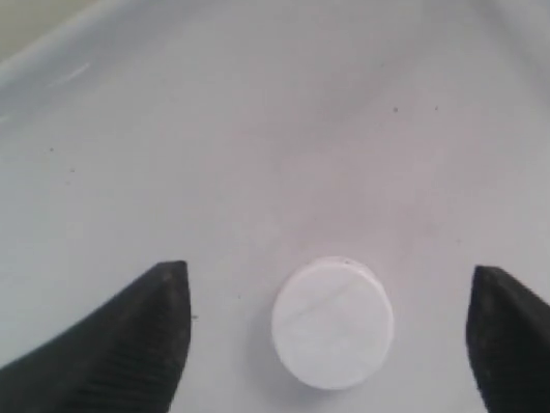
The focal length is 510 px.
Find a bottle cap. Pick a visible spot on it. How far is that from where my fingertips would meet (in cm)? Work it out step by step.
Where the fingertips would meet: at (336, 302), depth ≈ 12.0 cm
Bottle cap: at (333, 322), depth ≈ 16.1 cm
Forward = object depth - fingertip depth = 16.1 - 12.0 = 4.1 cm
Right of the fingertips ≈ -0.1 cm
Down from the fingertips ≈ 1.7 cm
Distance = √(forward² + right² + down²) = √(4.1² + (-0.1)² + 1.7²) = 4.4 cm
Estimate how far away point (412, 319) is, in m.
0.17
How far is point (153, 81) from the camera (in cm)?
17.6
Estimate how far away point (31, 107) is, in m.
0.17
